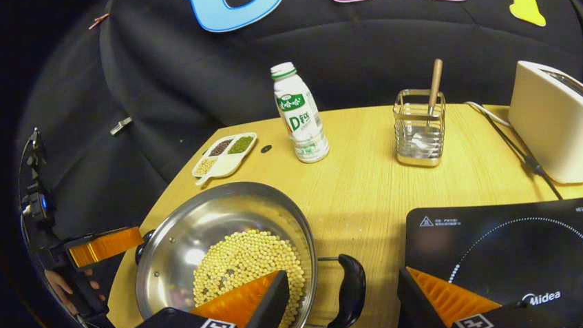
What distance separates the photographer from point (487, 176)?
0.23m

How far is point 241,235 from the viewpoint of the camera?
308 mm

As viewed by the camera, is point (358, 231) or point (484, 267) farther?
point (358, 231)

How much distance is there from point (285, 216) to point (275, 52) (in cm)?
52.2

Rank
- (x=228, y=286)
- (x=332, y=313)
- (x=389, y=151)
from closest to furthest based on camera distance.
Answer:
(x=332, y=313) → (x=228, y=286) → (x=389, y=151)

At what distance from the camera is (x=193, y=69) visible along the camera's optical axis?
0.62 m

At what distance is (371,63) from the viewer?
0.52m

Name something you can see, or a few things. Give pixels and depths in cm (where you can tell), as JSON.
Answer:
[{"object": "pot", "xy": [202, 214], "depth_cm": 32.4}, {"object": "black induction cooktop", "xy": [511, 255], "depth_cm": 10.6}, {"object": "wooden stick", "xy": [436, 83], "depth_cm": 28.9}, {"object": "white toaster", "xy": [561, 120]}, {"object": "white bottle", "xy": [300, 114], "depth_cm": 34.8}]

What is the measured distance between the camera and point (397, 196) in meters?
0.28

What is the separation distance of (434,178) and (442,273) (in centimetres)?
18.2

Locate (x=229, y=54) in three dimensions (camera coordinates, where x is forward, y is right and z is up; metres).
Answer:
(0.576, -0.207, 0.374)

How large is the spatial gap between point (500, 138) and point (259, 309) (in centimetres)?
47.8

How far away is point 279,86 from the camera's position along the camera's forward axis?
33.0 cm

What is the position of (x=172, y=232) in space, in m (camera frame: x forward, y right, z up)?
(0.295, -0.195, -0.114)

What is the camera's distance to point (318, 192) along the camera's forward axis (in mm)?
343

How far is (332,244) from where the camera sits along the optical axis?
0.853ft

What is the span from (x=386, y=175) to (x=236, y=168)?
31.1cm

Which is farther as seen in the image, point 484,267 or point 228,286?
point 228,286
